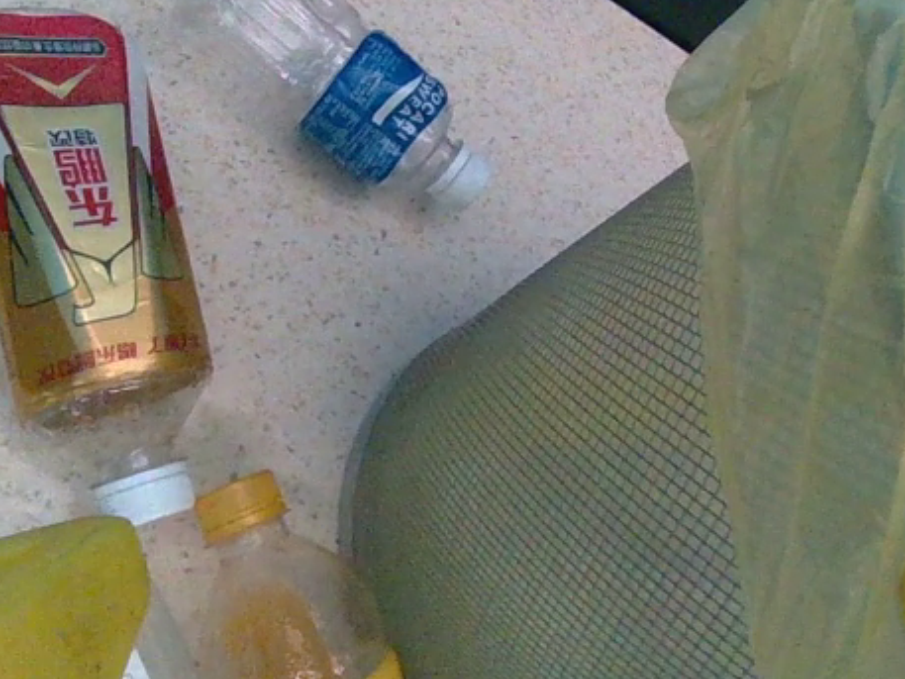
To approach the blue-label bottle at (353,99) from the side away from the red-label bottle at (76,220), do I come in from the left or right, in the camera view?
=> right
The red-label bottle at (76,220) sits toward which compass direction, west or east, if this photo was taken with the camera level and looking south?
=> east
